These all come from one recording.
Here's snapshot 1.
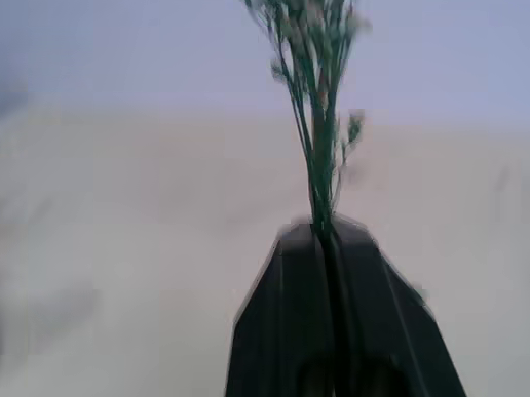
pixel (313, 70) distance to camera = 92mm
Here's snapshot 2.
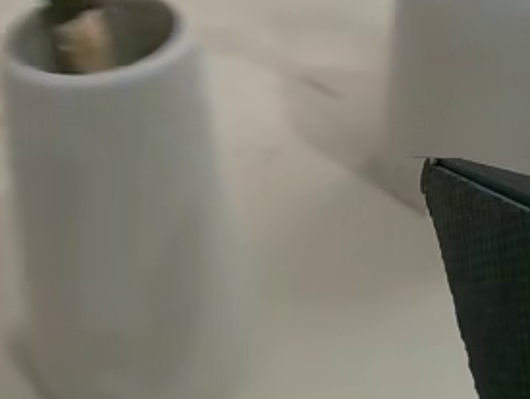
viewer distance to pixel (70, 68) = 204mm
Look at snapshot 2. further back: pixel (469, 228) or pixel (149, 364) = pixel (149, 364)
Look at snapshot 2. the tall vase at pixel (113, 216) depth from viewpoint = 209mm
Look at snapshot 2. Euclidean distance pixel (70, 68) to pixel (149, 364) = 95mm
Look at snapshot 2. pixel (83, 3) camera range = 199mm
